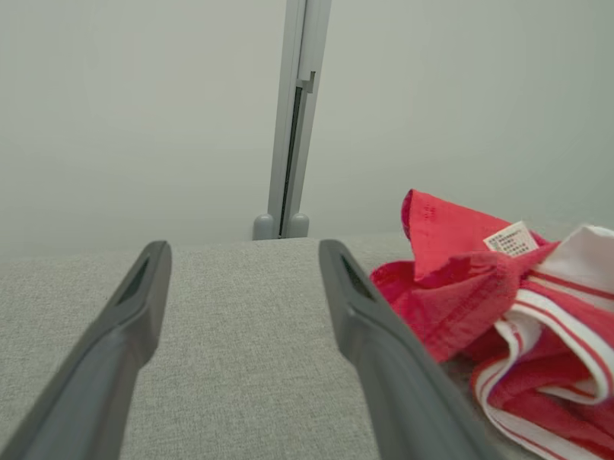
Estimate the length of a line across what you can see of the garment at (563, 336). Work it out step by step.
Real size ≈ 12.4 cm
Opposite edges: (540, 455), (585, 226)
Apparent size = sqrt((585 - 540)^2 + (455 - 226)^2) = 233 px
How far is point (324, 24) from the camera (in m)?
0.589
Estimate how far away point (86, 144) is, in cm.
59.8
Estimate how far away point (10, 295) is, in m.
0.296
